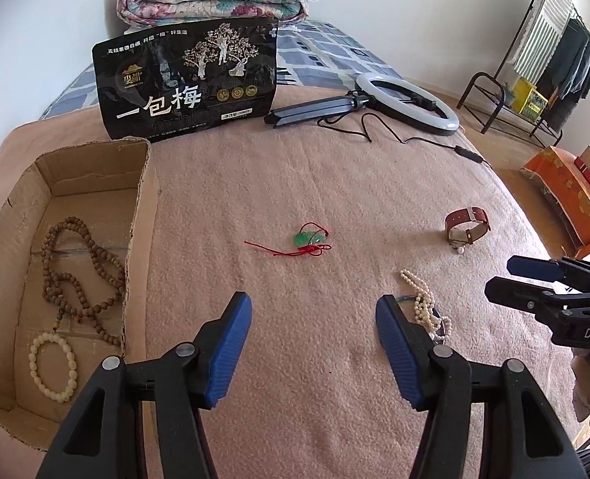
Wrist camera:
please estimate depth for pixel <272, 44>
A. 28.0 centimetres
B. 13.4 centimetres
A. 28.0 centimetres

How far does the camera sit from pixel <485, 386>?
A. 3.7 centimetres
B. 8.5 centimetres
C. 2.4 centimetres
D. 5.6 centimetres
D. 5.6 centimetres

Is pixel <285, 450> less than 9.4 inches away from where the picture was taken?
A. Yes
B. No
A. Yes

